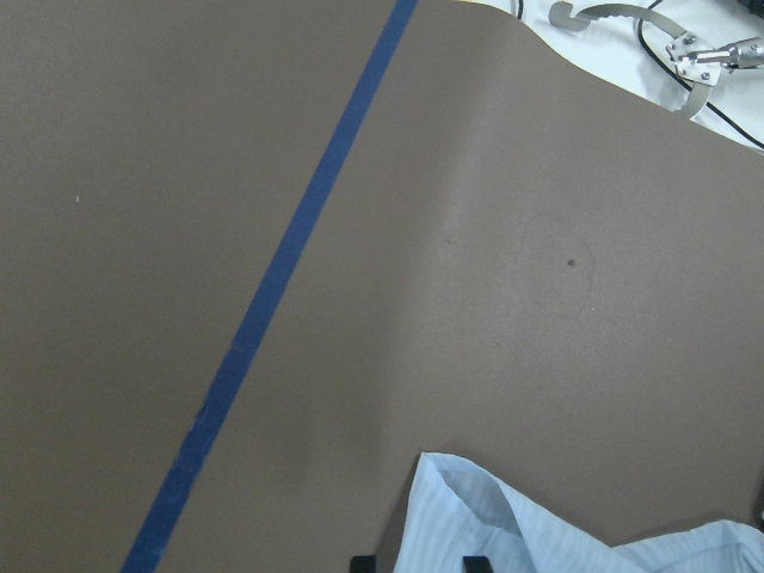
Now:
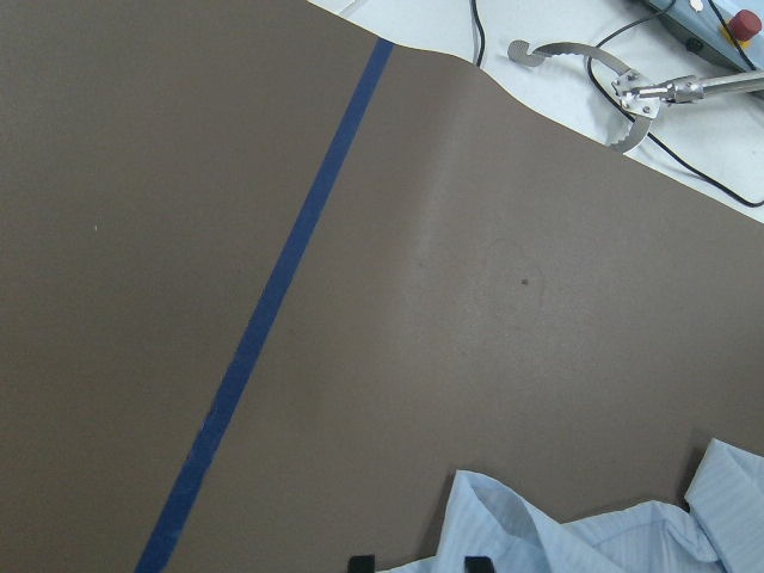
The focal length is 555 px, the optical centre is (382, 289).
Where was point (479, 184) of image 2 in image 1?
[517, 150]
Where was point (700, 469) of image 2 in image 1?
out of view
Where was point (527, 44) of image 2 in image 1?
[570, 6]
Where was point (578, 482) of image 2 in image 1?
[635, 497]
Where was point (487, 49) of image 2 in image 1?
[526, 11]
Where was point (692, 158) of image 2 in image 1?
[757, 131]
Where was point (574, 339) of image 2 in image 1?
[630, 329]
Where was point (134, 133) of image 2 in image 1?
[124, 92]
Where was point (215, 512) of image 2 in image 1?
[205, 526]
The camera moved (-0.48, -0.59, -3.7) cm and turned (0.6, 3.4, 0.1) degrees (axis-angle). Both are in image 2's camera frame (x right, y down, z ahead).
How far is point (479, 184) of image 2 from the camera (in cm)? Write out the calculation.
In image 1: (517, 150)
Lens distortion: small
With the camera's turn undone = (517, 150) rotated by (-0.6, -3.4, -0.1) degrees = (482, 158)
Shift in y = 158 - 184 = -26 px
Pixels from centre = 158 - 289 = -131 px
Depth = (focal length × move down - pixels from centre × move ahead) / shift = (555 × (-0.59) - (-131) × (-3.7)) / (-26) = (-327.45 - 484.7) / (-26) = -812.15 / (-26) = 31.2 cm
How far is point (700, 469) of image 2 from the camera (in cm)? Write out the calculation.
In image 1: out of view, so can't triangulate
Depth ≈ 29.1 cm
